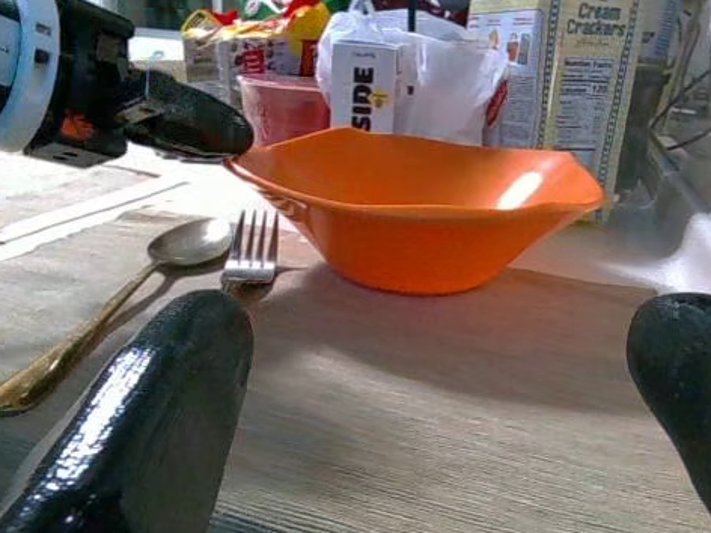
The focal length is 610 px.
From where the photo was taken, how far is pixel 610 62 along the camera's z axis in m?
0.40

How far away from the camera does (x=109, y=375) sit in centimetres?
7.2

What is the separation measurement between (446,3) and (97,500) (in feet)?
1.90

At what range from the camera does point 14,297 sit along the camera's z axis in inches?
10.60

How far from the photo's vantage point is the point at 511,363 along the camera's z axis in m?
0.23

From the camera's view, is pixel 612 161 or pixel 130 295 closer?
pixel 130 295

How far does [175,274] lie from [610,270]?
0.24 meters

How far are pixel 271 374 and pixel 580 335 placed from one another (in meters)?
0.14

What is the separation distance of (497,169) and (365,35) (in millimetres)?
135

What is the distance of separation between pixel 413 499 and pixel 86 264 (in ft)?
0.73

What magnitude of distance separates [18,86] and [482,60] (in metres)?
0.28

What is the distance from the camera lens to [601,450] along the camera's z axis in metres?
0.18

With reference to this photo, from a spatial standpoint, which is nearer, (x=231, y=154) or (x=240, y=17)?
(x=231, y=154)

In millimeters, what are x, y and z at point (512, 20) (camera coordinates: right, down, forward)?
(110, -172, 425)

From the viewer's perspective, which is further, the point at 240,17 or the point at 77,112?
the point at 240,17

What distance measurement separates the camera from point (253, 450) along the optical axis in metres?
0.18

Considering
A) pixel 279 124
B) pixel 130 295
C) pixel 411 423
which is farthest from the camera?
pixel 279 124

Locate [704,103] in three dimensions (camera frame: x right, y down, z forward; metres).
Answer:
(0.255, -0.120, 0.433)

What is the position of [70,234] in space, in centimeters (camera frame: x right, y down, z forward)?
(-16.3, -1.8, 35.7)

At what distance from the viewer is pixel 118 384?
2.74 inches

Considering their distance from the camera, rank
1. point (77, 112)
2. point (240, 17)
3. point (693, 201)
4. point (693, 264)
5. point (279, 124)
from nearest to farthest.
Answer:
point (77, 112) < point (693, 264) < point (693, 201) < point (279, 124) < point (240, 17)

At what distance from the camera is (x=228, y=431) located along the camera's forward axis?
90 millimetres

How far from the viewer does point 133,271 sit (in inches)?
12.05
